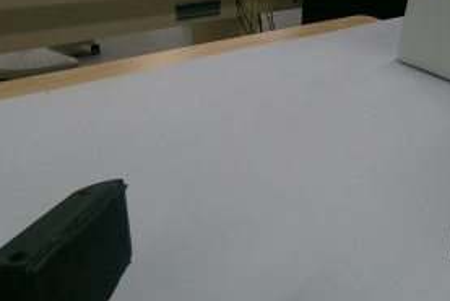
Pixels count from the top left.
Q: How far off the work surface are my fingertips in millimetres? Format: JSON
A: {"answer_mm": 85}
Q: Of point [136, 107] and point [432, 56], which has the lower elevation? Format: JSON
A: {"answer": "point [136, 107]"}
